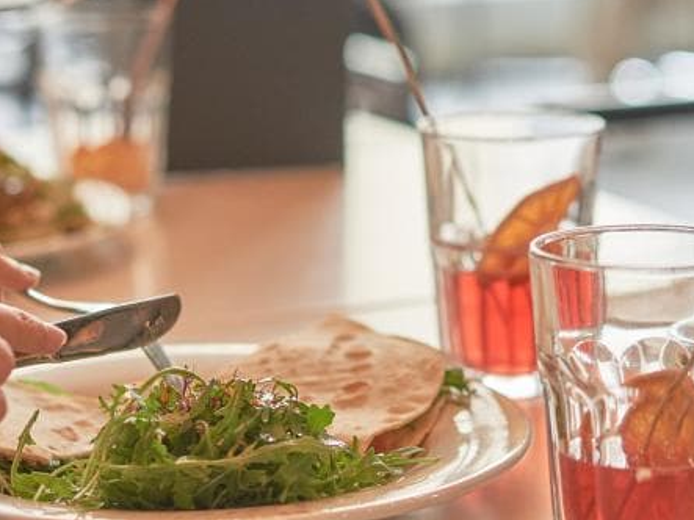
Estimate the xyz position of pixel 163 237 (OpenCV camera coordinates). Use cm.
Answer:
(-15, -2, 162)

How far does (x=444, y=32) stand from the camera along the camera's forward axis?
6029 millimetres

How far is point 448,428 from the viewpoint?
97 centimetres

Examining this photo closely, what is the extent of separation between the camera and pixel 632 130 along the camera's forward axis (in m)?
5.92

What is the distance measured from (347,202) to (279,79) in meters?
0.20

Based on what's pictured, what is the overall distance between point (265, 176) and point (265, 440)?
1001 mm

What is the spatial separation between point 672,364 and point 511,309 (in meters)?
0.31

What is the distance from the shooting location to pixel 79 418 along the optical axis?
0.98 m

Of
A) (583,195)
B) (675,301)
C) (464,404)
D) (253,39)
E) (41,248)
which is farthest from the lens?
(253,39)

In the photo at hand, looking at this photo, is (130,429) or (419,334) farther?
(419,334)

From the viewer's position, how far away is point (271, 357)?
1.06m

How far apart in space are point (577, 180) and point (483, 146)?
66mm

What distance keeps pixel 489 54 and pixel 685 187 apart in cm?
112

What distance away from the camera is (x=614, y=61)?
5.51m

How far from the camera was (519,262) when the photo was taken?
45.5 inches

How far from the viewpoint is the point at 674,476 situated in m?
0.81

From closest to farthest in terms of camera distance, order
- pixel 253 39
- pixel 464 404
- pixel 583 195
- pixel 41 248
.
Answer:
pixel 464 404 → pixel 583 195 → pixel 41 248 → pixel 253 39

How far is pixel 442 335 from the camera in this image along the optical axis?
1.19 m

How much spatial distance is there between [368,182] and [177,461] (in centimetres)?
97

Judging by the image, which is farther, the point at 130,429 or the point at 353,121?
the point at 353,121

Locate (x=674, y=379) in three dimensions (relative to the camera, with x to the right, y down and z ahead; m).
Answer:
(0.14, 0.05, 0.82)

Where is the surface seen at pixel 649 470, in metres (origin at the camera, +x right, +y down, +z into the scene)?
(0.13, 0.09, 0.81)

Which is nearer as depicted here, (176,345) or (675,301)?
(675,301)
